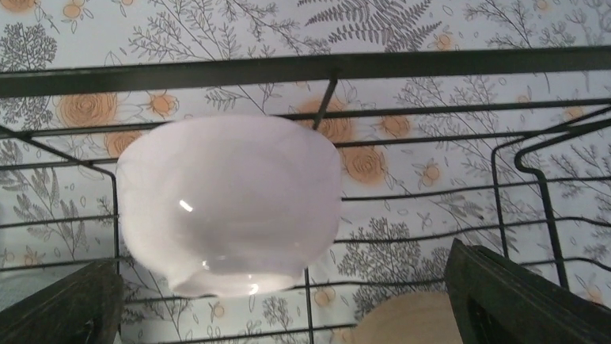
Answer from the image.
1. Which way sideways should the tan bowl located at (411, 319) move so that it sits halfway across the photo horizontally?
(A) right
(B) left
B
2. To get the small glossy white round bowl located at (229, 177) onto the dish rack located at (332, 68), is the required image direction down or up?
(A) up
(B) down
A
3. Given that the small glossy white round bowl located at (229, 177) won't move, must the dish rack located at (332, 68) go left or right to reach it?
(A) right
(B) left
B
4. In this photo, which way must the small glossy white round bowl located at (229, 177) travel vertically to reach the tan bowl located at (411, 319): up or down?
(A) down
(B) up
A
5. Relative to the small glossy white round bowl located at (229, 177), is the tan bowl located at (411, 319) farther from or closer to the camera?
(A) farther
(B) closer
A
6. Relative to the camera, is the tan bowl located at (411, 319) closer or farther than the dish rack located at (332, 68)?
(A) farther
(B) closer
A
